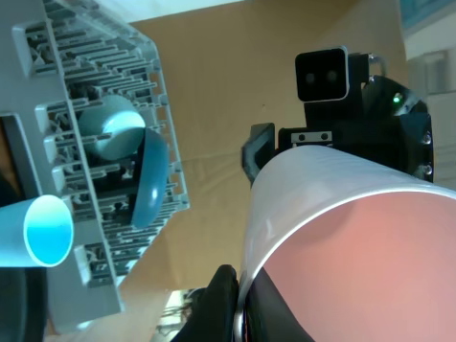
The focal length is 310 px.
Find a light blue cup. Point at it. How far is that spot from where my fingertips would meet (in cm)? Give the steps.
Where the fingertips would meet: pixel (238, 279), depth ≈ 9.5 cm
Light blue cup: pixel (16, 236), depth ≈ 30.0 cm
Ahead = object depth − fingertip depth = 30.0 − 9.5 = 20.5 cm
Right of the fingertips ≈ -21.8 cm
Down from the fingertips ≈ 3.1 cm
Distance = √(ahead² + right² + down²) = √(20.5² + (-21.8)² + 3.1²) = 30.1 cm
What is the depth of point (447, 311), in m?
0.098
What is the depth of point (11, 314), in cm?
36.7
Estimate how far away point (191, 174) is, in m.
0.930
